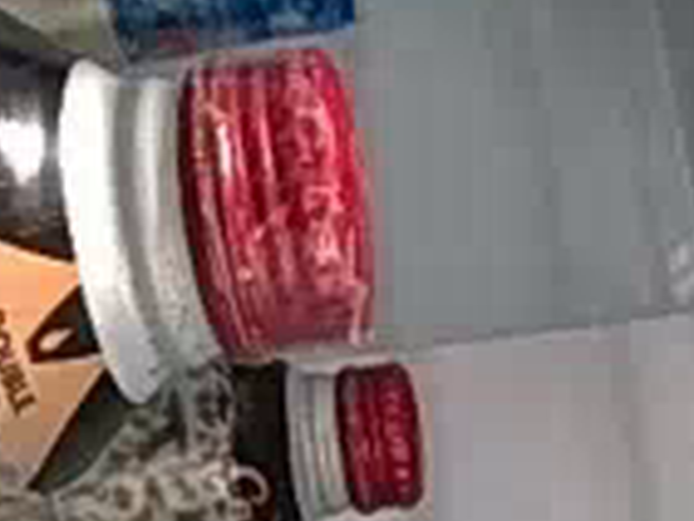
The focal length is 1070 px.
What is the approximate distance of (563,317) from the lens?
0.432 meters

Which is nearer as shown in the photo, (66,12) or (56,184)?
(56,184)

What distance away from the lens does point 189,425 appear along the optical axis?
251 millimetres

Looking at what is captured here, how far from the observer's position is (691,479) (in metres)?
0.398

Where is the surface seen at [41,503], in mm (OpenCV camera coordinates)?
(-73, 58, 250)

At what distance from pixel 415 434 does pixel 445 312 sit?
17.2cm

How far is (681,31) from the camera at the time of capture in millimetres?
452

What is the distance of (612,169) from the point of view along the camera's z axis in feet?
1.455

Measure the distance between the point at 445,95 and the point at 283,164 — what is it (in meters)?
0.347

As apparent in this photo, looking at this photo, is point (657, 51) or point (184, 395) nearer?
point (184, 395)

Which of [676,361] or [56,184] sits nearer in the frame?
[56,184]

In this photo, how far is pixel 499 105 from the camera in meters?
0.453

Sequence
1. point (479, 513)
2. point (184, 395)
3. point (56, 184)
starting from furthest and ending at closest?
point (479, 513) > point (184, 395) > point (56, 184)

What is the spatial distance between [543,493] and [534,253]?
0.097 m

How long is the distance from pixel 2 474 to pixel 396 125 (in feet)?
1.157

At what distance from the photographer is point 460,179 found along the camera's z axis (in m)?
0.447

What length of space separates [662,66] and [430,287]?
132 millimetres

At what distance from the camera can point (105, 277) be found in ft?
0.374

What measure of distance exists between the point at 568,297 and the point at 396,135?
0.320 ft

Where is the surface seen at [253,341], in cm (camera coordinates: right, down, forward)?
(-1.1, 0.9, 11.8)

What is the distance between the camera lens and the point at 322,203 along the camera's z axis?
116mm

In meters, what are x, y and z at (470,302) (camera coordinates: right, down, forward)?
(0.049, 0.017, 0.437)

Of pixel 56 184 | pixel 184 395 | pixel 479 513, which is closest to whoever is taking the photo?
pixel 56 184
